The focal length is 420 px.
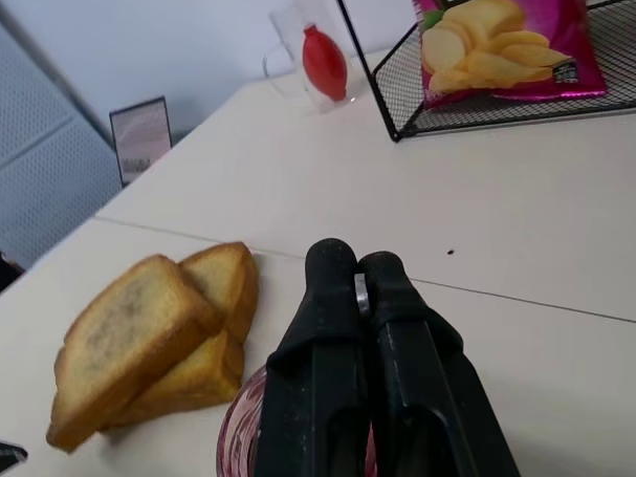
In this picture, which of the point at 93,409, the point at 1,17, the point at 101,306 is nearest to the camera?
the point at 93,409

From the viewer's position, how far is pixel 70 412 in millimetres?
226

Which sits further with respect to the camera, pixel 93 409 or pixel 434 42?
pixel 434 42

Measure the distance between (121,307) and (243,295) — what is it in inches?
3.72

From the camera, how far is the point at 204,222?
16.62 inches

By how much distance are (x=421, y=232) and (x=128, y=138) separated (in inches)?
38.32

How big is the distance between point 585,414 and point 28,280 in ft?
2.003

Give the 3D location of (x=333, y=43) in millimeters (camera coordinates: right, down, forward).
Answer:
(18, -219, 465)

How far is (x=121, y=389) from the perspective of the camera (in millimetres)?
232

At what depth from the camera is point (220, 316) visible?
0.252 metres

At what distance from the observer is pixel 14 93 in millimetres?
1153

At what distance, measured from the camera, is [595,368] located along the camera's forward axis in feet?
0.537

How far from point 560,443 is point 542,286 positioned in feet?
0.248

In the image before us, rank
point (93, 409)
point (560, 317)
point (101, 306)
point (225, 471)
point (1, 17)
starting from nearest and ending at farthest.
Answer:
point (225, 471) → point (560, 317) → point (93, 409) → point (101, 306) → point (1, 17)

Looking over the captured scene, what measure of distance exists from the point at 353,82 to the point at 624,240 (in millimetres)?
383

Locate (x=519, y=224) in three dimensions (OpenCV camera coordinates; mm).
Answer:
(115, -8, 238)

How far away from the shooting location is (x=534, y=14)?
0.864 feet

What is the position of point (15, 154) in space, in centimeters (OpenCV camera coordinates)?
(-88.0, -24.4, 117.9)

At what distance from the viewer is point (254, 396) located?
0.126m

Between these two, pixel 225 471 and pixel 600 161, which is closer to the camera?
pixel 225 471

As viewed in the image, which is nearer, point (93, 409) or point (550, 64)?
point (93, 409)

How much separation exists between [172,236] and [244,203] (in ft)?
0.290

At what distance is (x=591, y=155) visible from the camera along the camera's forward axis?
252mm
